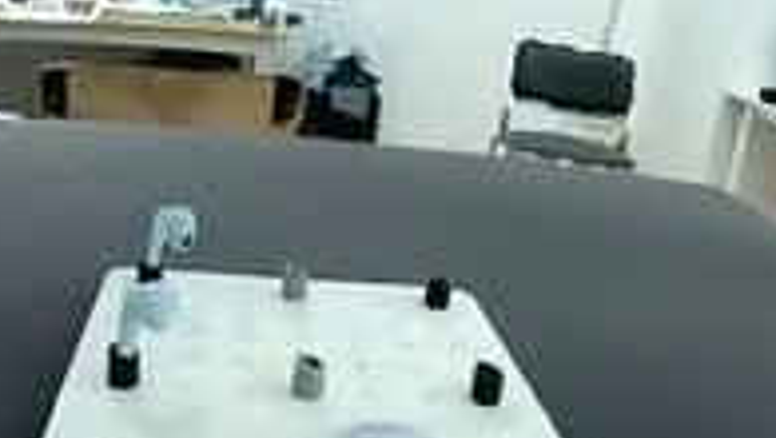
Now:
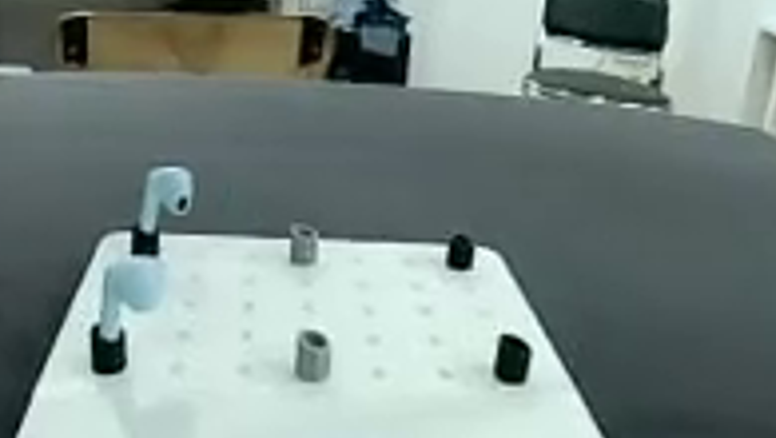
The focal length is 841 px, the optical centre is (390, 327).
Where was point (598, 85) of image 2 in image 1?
[565, 148]
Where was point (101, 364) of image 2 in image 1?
[117, 379]
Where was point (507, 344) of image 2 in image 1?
[482, 371]
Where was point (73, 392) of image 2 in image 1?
[92, 403]
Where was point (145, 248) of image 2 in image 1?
[152, 279]
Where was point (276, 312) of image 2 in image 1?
[272, 340]
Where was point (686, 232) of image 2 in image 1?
[647, 280]
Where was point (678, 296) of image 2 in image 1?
[639, 335]
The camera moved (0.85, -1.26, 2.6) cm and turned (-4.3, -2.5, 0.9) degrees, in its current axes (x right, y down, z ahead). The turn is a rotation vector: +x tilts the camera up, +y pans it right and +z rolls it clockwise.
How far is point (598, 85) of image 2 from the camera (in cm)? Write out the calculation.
In image 1: (565, 148)
Lens distortion: too large to triangulate
Depth ≈ 196.2 cm
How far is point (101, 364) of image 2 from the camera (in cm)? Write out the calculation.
In image 1: (117, 379)
Lens distortion: too large to triangulate
Depth ≈ 23.3 cm
